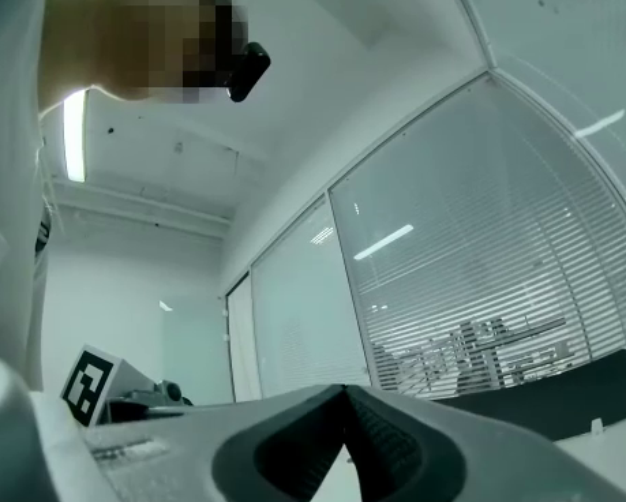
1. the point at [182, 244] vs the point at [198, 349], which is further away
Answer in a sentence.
It would be the point at [182, 244].
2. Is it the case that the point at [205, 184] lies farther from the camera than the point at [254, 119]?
Yes.
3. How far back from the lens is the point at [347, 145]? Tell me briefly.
About 1.38 meters.
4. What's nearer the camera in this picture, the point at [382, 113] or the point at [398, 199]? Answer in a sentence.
The point at [398, 199] is closer to the camera.
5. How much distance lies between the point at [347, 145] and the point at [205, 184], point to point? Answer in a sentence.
The distance is about 2.07 meters.
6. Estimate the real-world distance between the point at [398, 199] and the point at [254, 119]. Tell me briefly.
Estimated: 1.86 meters.
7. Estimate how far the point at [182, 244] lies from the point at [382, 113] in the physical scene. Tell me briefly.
Around 2.95 meters, point to point.
